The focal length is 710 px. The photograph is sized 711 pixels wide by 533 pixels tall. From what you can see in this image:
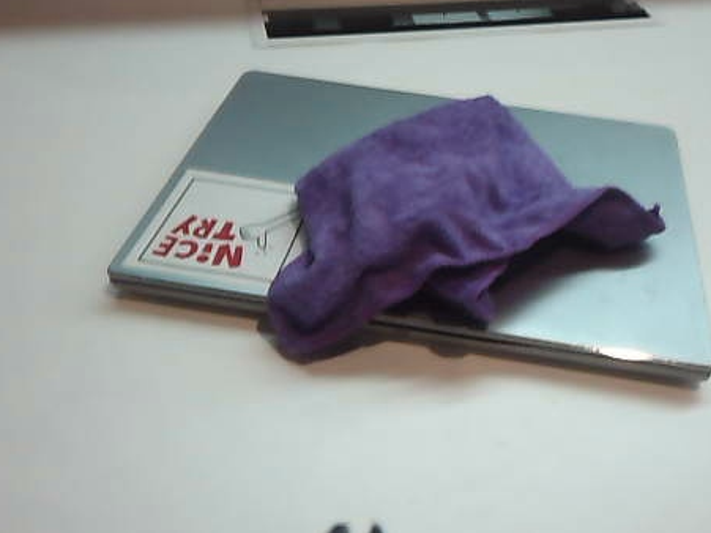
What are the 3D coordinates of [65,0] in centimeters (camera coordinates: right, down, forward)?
(-26.7, -24.6, 69.7)

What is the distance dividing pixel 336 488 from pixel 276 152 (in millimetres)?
242

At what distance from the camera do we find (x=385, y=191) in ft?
1.225

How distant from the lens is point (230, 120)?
1.686 ft

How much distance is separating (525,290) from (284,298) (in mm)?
132

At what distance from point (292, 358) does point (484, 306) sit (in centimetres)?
10.6

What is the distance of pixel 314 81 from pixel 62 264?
0.231 m

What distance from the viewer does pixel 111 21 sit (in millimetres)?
667

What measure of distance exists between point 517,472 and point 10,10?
614 millimetres

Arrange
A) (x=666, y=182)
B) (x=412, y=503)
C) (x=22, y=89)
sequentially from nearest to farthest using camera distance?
(x=412, y=503), (x=666, y=182), (x=22, y=89)

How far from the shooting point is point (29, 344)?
391 millimetres

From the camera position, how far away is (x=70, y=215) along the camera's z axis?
0.467 metres

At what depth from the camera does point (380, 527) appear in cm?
31.2

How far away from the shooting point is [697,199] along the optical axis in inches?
19.07

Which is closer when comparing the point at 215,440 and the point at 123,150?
the point at 215,440

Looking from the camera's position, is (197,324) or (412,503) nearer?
(412,503)

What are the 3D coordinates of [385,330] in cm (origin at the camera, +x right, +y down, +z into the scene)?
(1.6, 3.4, 38.5)

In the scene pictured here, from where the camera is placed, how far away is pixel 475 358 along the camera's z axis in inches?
14.97

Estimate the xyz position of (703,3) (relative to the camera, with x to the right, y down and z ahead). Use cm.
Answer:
(37.0, -27.9, 73.3)

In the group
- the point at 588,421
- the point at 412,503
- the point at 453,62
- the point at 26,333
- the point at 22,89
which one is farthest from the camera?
the point at 453,62

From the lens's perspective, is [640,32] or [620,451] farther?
[640,32]

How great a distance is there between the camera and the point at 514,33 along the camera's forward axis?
2.211 ft

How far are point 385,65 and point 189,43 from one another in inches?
6.68
